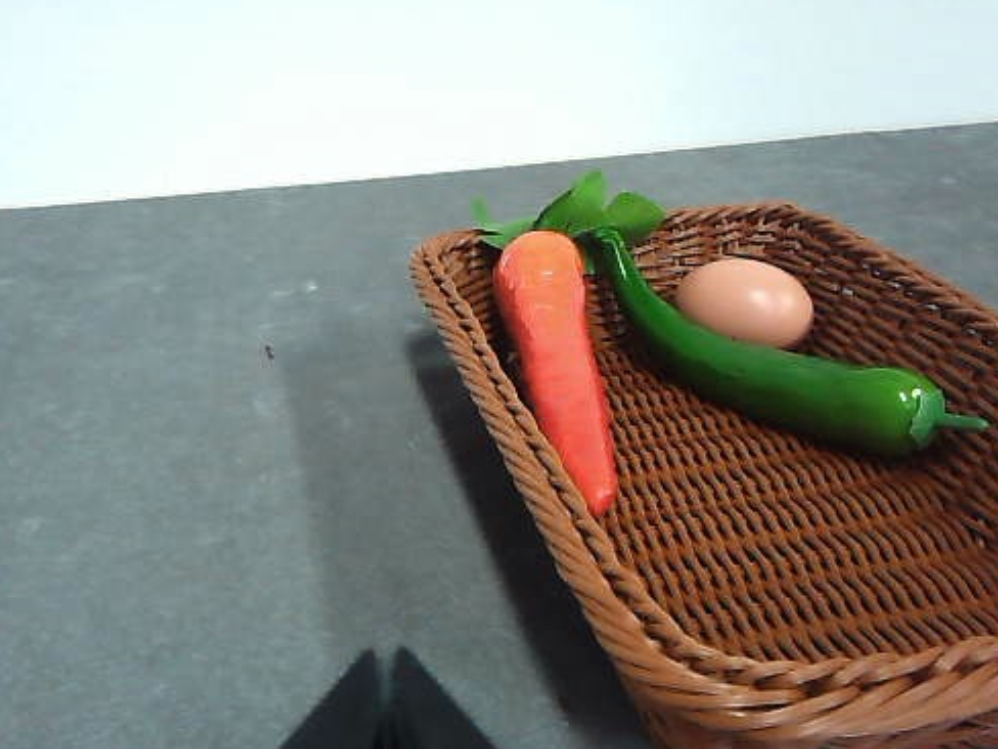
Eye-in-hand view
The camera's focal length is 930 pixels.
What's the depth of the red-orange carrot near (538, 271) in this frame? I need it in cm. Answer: 38.9
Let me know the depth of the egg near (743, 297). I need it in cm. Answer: 40.4
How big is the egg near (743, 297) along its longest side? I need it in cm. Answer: 5.7
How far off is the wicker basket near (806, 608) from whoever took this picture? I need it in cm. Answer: 29.2
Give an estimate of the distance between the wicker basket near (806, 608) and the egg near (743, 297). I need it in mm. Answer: 163
